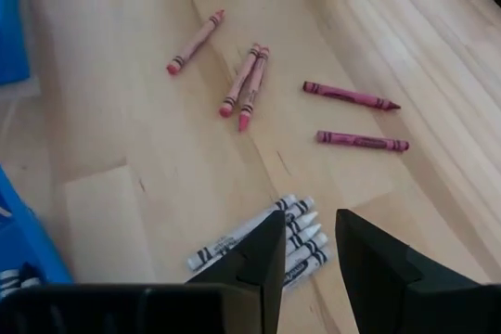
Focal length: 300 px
Should the gripper head left in the camera's view if it wants to get sideways closer to the pink crayon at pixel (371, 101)? Return JSON. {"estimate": "no"}
Does the pink crayon appear somewhere other than right of the photo's centre? Return JSON. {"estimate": "no"}
